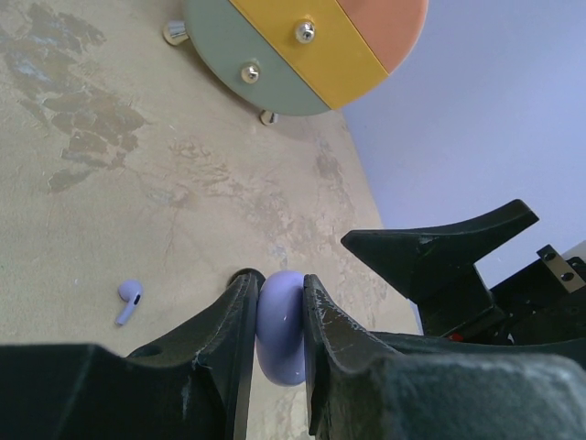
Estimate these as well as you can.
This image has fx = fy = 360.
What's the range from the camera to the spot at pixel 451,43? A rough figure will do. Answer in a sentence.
From the viewpoint of this photo, the spot at pixel 451,43 is 64 centimeters away.

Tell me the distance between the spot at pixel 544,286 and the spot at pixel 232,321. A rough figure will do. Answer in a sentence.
Measured point to point, the spot at pixel 544,286 and the spot at pixel 232,321 are 20 centimeters apart.

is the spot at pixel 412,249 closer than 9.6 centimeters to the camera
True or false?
False

